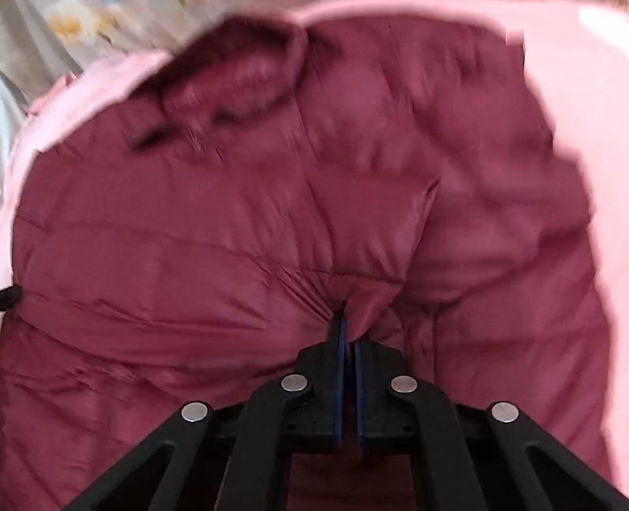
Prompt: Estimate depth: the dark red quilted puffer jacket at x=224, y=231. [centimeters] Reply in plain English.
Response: The range from the camera to the dark red quilted puffer jacket at x=224, y=231 is 15.7 cm.

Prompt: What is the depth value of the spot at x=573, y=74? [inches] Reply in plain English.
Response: Measured from the camera, the spot at x=573, y=74 is 6.4 in away.

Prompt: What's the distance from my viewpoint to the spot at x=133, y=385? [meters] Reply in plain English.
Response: From the lens, the spot at x=133, y=385 is about 0.141 m away.

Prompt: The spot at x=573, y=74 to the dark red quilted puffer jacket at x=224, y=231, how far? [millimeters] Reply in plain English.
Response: The spot at x=573, y=74 and the dark red quilted puffer jacket at x=224, y=231 are 278 mm apart.

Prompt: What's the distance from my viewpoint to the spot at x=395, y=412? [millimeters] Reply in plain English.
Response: Seen from the camera, the spot at x=395, y=412 lies at a depth of 72 mm.

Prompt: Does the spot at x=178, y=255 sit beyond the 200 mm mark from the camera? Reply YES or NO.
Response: NO

